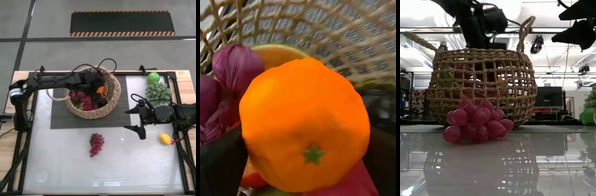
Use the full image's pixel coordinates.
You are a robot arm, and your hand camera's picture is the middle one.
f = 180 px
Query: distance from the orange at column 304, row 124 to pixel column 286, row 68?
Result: about 0.029 meters
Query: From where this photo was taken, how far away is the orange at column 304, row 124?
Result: about 0.077 meters
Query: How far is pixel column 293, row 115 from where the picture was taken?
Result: about 0.077 meters
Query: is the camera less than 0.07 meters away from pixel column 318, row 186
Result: no
